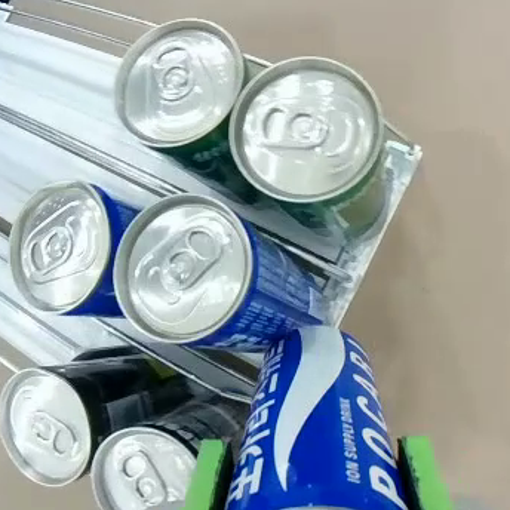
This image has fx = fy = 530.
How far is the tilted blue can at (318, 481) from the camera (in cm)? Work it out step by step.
Physical size ≈ 4.1 cm
Opposite edges: (232, 481), (401, 481)
Size in pixels = 401 − 232 = 169 px
Distance = focal length × physical size ÷ size in pixels = 530 × 4.1 ÷ 169 = 12.9 cm
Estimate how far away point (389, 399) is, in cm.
31.0
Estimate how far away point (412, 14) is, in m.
0.310
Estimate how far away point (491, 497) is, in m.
0.301
